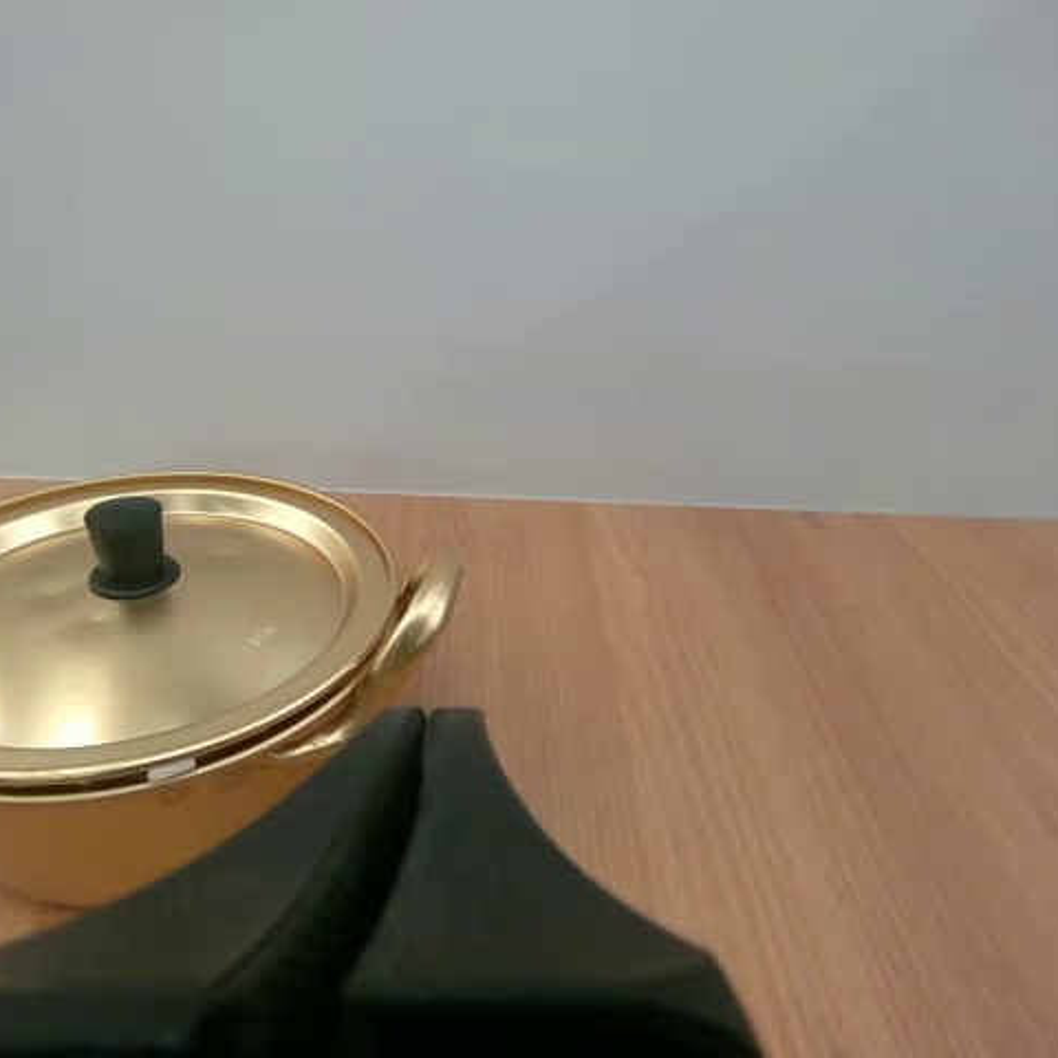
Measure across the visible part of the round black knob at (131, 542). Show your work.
True size ~ 3.2 cm
Edges: (128, 496), (136, 598)
Size in pixels = sqrt((136 - 128)**2 + (598 - 496)**2) = 102 px
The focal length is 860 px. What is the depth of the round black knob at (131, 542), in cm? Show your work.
Distance from the camera = focal length * true size / size in pixels = 860 * 3.2 / 102 = 27.0 cm
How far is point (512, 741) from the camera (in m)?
0.33
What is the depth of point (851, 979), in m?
0.25
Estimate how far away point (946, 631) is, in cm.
41.1
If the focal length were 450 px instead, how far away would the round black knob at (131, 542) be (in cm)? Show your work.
Distance from the camera = focal length * true size / size in pixels = 450 * 3.2 / 102 = 14.1 cm
